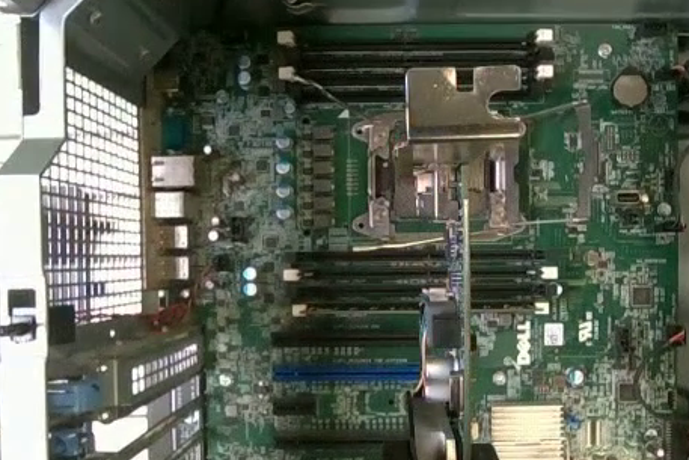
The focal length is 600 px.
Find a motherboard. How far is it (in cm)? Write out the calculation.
Pixel: (323, 230)
Endpoints: (174, 273), (676, 273)
Size in pixels = 676 - 174 = 502 px
Physical size: about 29.3 cm
Depth = focal length * physical size / size in pixels = 600 * 29.3 / 502 = 35.0 cm
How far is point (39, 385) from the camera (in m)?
0.206
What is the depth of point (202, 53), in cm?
35.2
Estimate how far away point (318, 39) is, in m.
0.347
